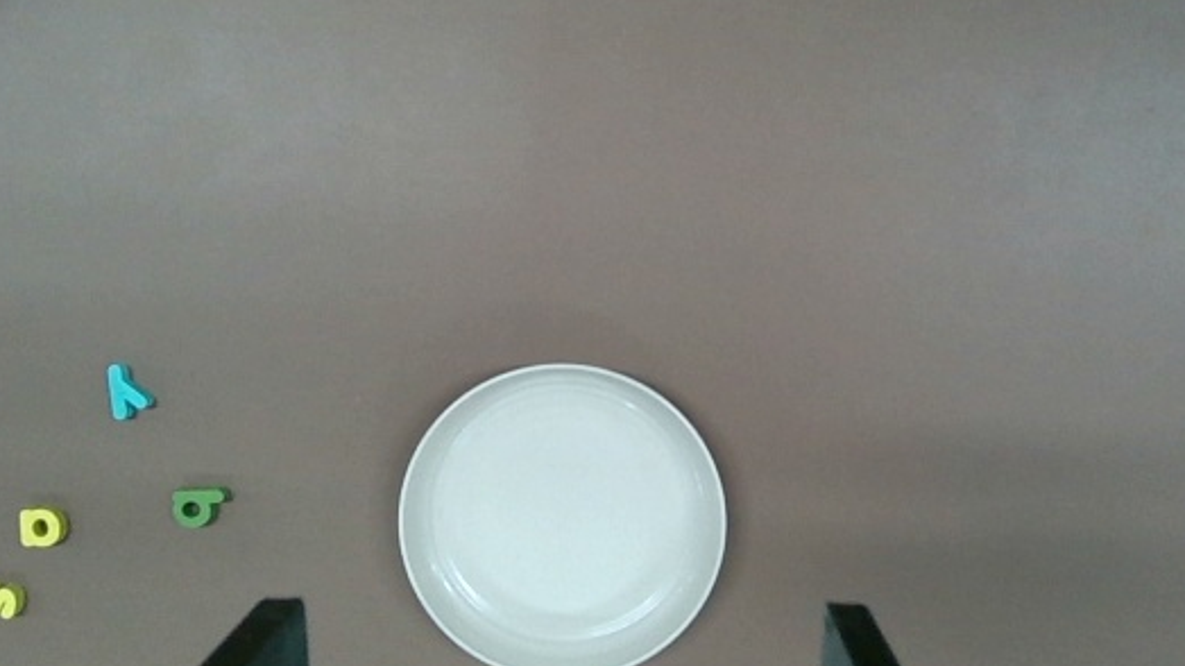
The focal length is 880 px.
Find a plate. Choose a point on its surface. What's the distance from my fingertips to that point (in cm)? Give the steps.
Where the fingertips would meet: at (573, 624), depth: about 16.4 cm
Plate: at (563, 504), depth: about 54.9 cm
Forward = object depth - fingertip depth = 54.9 - 16.4 = 38.5 cm
Right of the fingertips: about -3.2 cm
Down from the fingertips: about 6.5 cm
Straight-line distance = sqrt(forward^2 + right^2 + down^2) = sqrt(38.5^2 + (-3.2)^2 + 6.5^2) = 39.2 cm
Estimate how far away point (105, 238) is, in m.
0.544
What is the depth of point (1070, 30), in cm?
52.8
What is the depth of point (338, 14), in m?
0.532
